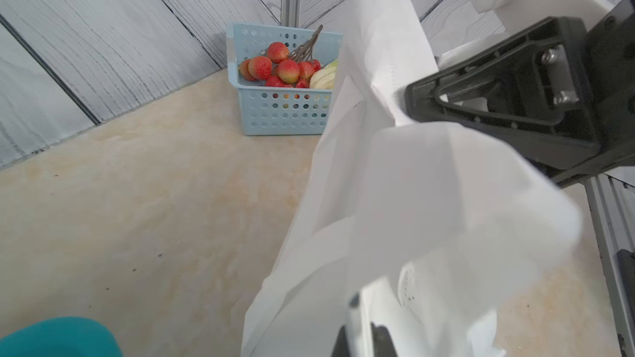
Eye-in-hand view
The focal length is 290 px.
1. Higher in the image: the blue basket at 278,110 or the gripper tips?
The blue basket at 278,110.
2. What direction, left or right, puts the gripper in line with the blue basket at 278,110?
Left.
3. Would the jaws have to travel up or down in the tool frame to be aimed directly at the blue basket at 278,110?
Down.
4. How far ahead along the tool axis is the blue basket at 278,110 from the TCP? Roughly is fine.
34 centimetres.
